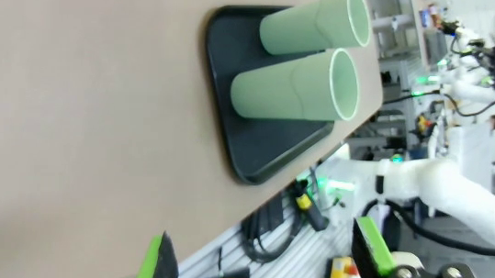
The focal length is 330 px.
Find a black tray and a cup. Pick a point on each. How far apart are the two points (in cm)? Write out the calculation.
Black tray: pixel (261, 146), depth ≈ 51.3 cm
Cup: pixel (314, 86), depth ≈ 36.8 cm
Offset in the image plane ≈ 9.9 cm
Depth offset = 51.3 − 36.8 = 14.5 cm
Distance = √(offset in the image plane² + depth offset²) = √(9.9² + 14.5²) = 17.6 cm
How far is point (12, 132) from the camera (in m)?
0.244
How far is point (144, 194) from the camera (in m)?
0.350
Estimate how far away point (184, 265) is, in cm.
56.0
